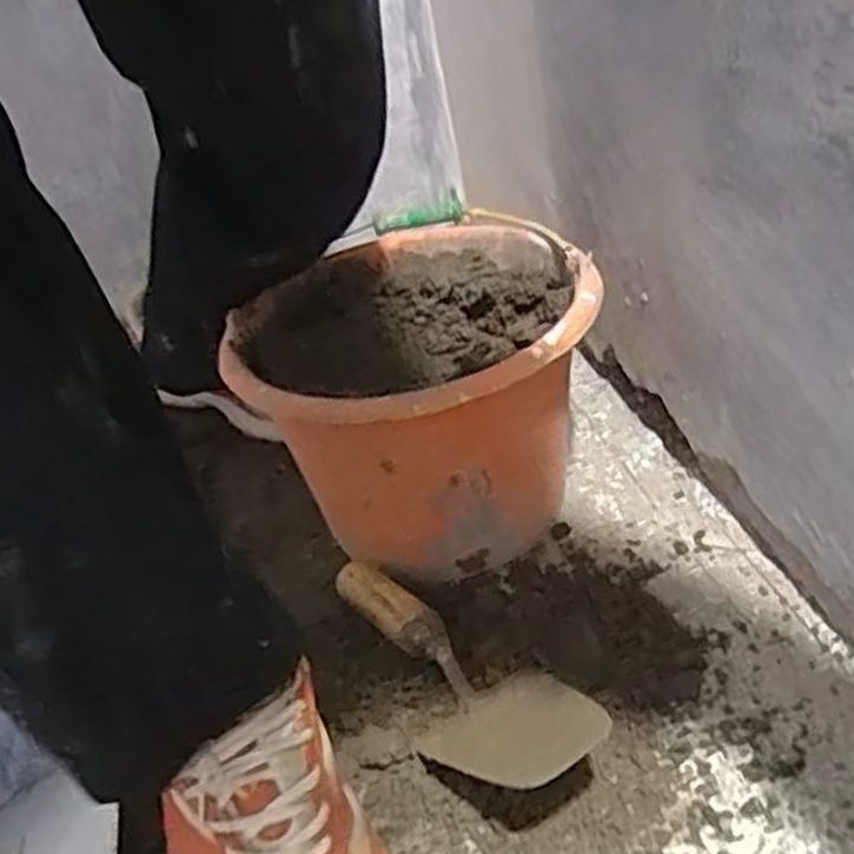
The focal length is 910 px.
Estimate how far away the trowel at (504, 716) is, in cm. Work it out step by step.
Edge pixels: (336, 576), (607, 739)
Physical size ≈ 20.0 cm
Size in pixels = √((607 − 336)² + (739 − 576)²) = 316 px
Distance from the camera = focal length × physical size ÷ size in pixels = 910 × 20.0 ÷ 316 = 57.6 cm
